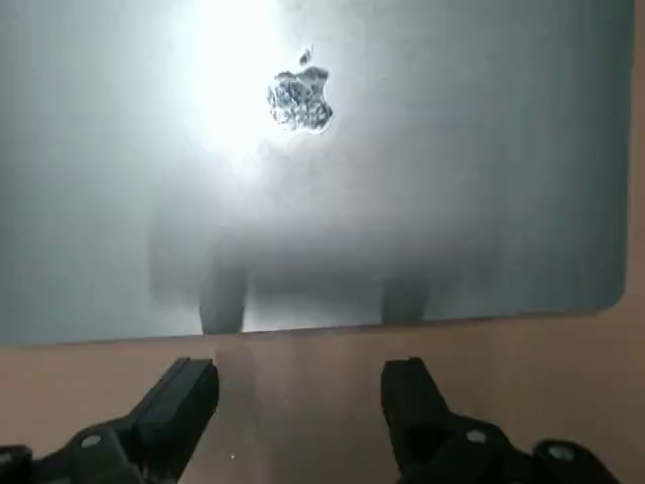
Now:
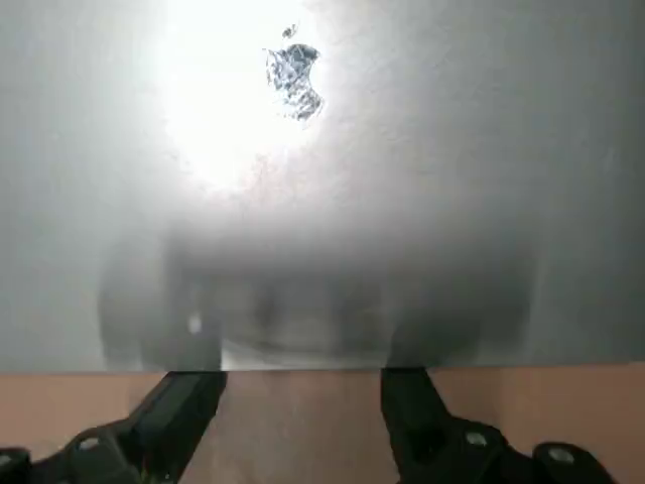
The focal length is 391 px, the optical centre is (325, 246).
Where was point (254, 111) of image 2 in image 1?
out of view
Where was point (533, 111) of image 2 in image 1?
out of view
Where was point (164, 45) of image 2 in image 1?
out of view
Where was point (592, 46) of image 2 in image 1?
out of view
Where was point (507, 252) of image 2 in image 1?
out of view
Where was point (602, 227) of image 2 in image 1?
out of view
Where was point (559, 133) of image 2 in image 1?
out of view
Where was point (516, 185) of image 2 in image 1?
out of view
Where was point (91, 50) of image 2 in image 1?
out of view
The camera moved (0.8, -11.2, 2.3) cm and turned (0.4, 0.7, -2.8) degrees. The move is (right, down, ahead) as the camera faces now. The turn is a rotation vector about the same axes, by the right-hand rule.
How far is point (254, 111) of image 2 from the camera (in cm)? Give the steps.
In image 1: out of view, so can't triangulate
Estimated depth ≈ 12.1 cm
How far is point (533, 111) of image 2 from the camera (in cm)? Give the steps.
In image 1: out of view, so can't triangulate
Estimated depth ≈ 12.1 cm
